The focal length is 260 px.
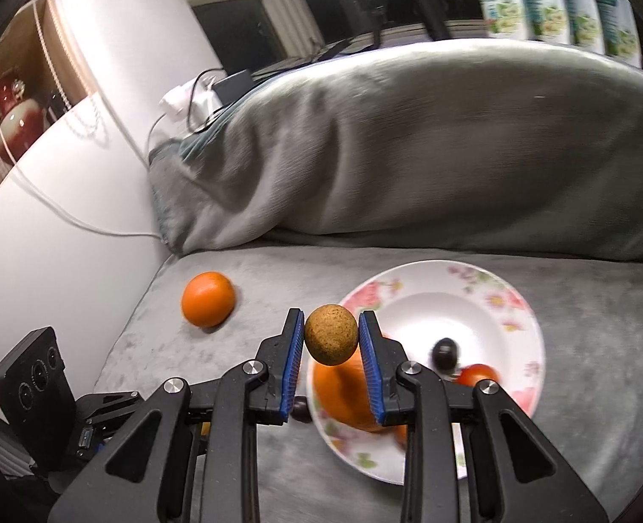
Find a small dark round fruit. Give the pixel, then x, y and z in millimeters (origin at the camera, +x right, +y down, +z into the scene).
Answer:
(446,351), at (90, 66, 166)

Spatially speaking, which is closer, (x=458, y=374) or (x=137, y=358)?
(x=458, y=374)

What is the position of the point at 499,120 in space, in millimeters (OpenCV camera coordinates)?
(125, -98, 132)

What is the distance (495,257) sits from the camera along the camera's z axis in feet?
0.73

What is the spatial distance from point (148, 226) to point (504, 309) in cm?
58.3

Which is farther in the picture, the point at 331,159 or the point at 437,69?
the point at 331,159

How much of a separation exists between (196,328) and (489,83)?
1.349 ft

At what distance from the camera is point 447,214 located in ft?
0.71

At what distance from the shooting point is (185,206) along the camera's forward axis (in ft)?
1.33

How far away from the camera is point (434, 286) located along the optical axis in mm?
210

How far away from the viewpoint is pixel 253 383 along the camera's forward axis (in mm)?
73

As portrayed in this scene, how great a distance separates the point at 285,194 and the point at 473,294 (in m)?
0.21

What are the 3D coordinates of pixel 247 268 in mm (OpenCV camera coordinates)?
(-105, 10, 359)

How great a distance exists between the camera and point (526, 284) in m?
0.19

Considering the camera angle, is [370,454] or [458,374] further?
[458,374]

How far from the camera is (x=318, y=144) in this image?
212mm

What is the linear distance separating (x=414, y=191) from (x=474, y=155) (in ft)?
0.20

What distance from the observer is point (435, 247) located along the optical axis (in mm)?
261
